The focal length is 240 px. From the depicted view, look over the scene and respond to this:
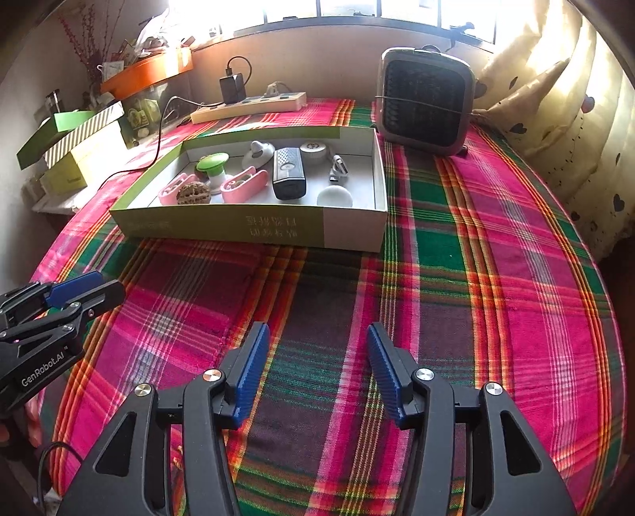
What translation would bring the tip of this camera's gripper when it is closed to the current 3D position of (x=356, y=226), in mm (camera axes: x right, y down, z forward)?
(23, -61, 15)

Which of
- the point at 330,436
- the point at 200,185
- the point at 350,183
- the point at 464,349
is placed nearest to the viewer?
the point at 330,436

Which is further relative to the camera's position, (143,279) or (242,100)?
(242,100)

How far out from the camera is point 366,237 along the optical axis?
0.151 metres

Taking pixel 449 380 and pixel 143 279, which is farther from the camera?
pixel 143 279

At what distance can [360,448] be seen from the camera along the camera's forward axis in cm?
8.9

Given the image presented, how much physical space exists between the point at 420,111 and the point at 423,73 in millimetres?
49

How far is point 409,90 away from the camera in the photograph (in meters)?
0.209

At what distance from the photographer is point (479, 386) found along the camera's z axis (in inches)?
3.94

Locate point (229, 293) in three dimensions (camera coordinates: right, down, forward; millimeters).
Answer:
(-55, 17, 148)

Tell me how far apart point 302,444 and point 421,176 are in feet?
0.821

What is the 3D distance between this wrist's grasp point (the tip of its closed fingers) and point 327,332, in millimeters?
5

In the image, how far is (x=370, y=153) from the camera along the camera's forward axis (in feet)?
0.794

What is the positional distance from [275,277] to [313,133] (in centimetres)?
17.1

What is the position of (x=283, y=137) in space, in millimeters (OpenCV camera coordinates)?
(-35, -143, 241)

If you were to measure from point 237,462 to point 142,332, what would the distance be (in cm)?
10.4

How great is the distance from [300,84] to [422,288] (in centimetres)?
58.6

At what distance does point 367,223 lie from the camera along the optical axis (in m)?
0.142

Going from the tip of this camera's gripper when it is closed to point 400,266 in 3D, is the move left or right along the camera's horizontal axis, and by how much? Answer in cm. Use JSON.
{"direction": "right", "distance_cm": 5.5}

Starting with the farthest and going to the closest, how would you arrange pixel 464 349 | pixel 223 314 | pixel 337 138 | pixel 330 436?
pixel 337 138
pixel 223 314
pixel 464 349
pixel 330 436

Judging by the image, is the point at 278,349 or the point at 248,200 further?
the point at 248,200

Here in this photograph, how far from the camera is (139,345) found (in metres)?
0.124

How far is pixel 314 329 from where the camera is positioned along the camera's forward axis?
0.430 ft

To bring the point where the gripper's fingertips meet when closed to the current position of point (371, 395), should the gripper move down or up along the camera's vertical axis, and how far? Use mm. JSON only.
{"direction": "down", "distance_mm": 27}

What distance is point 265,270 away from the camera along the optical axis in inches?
6.20

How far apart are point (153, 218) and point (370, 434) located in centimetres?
20.8

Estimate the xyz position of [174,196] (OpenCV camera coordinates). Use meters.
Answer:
(-0.138, -0.069, 0.203)
